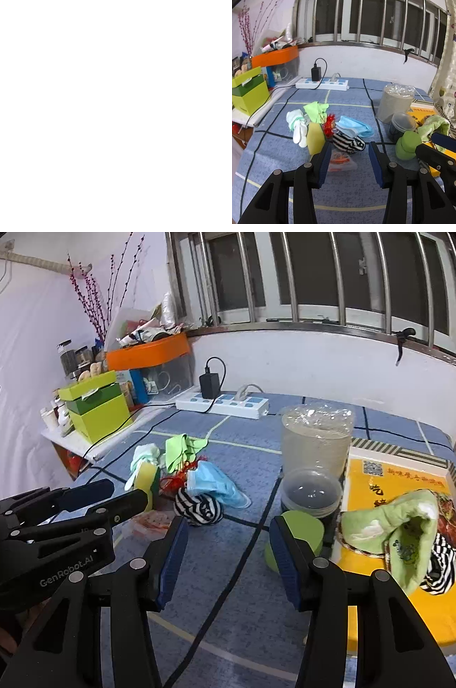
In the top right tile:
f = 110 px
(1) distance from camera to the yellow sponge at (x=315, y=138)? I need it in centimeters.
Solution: Roughly 19.6 cm.
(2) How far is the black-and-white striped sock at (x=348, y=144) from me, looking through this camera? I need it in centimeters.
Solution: Roughly 22.5 cm.
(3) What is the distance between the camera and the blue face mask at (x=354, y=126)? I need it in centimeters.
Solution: Roughly 23.9 cm.
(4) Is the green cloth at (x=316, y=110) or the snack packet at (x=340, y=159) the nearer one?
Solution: The snack packet.
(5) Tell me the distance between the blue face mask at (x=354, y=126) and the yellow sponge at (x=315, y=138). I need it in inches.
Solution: Roughly 3.6 in.
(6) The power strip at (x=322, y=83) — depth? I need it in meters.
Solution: Roughly 0.460 m.
